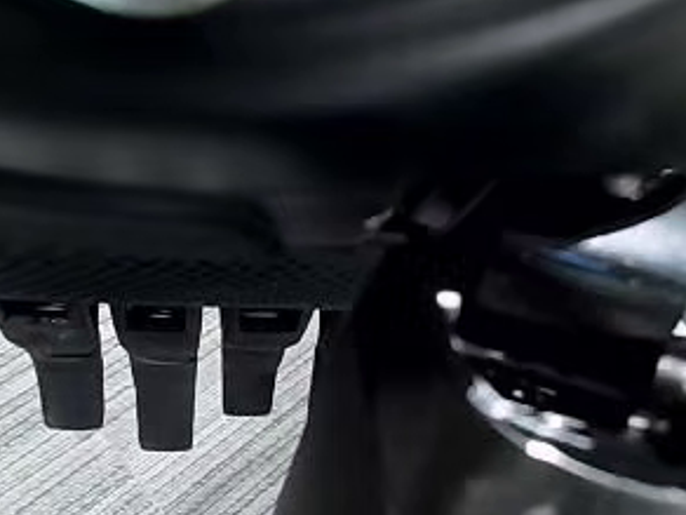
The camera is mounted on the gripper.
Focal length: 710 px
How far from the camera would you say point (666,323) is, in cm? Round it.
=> Looking through the camera, point (666,323) is about 7 centimetres away.
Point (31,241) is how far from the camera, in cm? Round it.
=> Point (31,241) is at a depth of 7 centimetres.
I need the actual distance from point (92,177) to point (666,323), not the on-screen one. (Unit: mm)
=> The distance separating point (92,177) and point (666,323) is roughly 54 millimetres.
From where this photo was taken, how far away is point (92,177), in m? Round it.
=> The range from the camera to point (92,177) is 0.06 metres.
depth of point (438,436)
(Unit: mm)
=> Relative to the camera, point (438,436) sits at a depth of 64 millimetres.
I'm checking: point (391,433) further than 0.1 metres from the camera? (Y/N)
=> N
